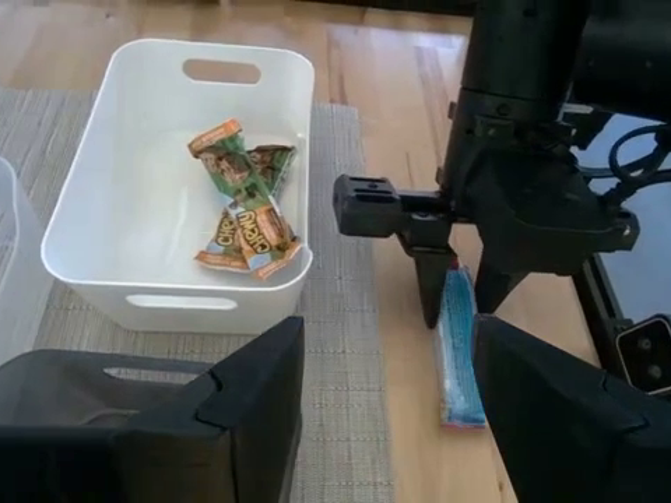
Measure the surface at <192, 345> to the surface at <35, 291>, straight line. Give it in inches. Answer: Roughly 4.1 inches
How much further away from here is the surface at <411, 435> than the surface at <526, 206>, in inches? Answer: Roughly 2.5 inches
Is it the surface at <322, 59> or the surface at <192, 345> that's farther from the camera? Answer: The surface at <322, 59>
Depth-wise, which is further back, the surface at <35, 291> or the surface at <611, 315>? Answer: The surface at <611, 315>
